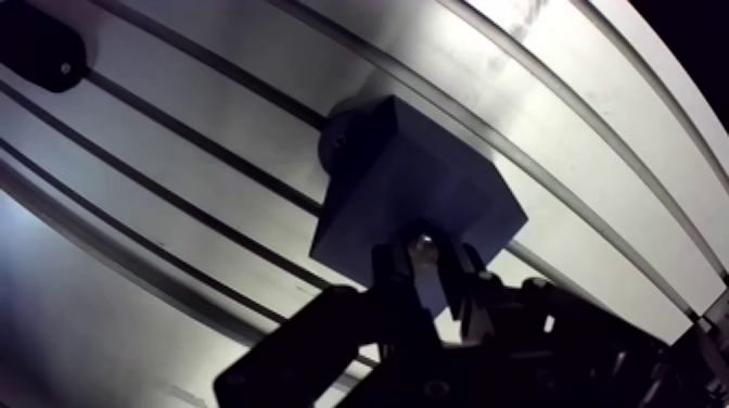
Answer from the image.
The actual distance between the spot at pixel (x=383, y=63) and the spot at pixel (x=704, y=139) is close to 24.0 cm.
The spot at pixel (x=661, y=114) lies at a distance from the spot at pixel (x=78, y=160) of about 40.9 cm.
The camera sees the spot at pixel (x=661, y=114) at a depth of 21.3 cm.
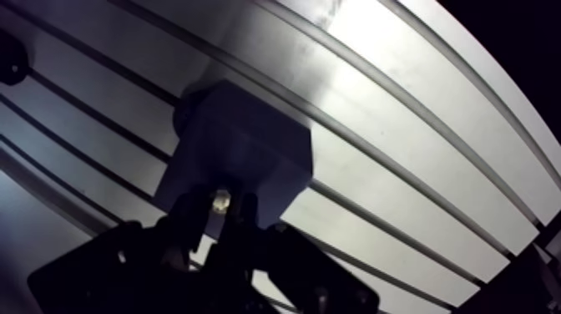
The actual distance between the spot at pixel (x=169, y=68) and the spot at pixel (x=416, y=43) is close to 18.3 cm.
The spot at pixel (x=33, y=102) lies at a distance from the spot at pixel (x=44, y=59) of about 4.8 cm.
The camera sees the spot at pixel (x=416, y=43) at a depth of 20.3 cm.
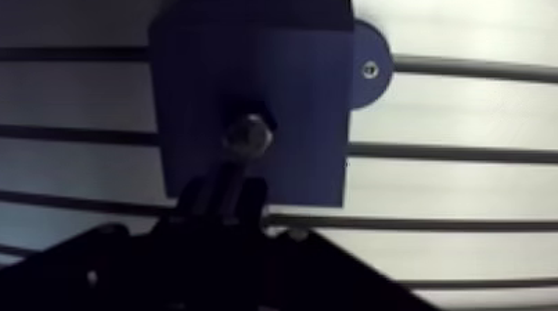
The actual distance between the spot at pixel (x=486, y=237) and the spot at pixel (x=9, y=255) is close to 33.3 cm.
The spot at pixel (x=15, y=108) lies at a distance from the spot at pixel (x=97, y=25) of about 8.1 cm.
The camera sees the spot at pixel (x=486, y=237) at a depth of 30.4 cm.
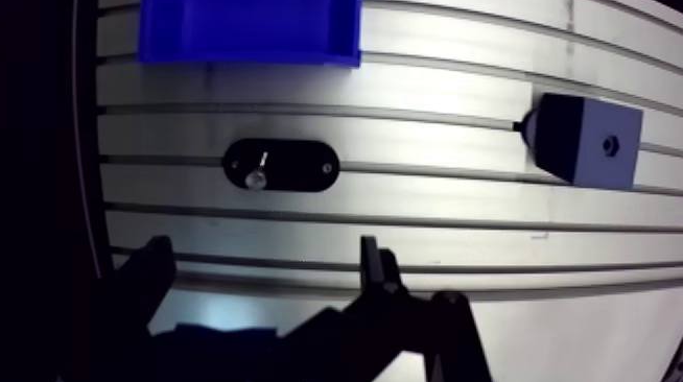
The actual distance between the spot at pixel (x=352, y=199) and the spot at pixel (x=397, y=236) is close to 5.7 cm.
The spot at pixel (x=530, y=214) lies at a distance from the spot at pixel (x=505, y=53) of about 16.2 cm.
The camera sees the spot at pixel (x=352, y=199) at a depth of 37.0 cm.
